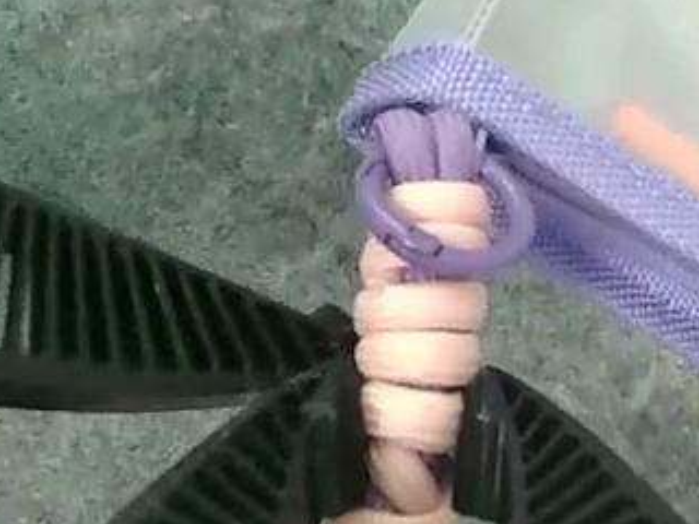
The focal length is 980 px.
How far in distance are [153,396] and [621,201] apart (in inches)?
2.73

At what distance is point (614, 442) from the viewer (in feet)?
0.883

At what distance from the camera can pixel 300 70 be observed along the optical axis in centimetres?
26.8

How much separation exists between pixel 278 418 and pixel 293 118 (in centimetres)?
16.5

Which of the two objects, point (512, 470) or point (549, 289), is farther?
point (549, 289)

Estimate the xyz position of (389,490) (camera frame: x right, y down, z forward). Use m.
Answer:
(0.005, 0.026, 0.114)

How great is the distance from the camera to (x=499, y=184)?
133 millimetres

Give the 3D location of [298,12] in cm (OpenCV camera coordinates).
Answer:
(-1.4, -6.7, 26.8)

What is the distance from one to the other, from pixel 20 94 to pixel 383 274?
18.7cm

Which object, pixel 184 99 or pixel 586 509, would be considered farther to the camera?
pixel 184 99

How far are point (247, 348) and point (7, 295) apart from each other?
28mm

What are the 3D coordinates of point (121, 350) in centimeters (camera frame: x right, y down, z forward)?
(-2.5, 1.0, 11.4)

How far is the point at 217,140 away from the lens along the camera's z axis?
0.271 metres

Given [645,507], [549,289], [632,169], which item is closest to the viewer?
[645,507]

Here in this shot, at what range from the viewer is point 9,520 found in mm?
278

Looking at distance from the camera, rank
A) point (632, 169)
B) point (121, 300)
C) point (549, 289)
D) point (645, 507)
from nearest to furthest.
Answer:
point (645, 507) < point (121, 300) < point (632, 169) < point (549, 289)

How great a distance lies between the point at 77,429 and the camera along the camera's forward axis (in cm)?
27.7

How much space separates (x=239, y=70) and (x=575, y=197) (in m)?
0.149

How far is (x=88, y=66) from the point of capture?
0.893ft

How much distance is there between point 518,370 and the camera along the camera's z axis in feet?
0.883

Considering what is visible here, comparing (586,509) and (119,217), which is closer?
(586,509)

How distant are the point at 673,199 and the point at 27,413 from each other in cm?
19.6

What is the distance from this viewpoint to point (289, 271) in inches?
10.68
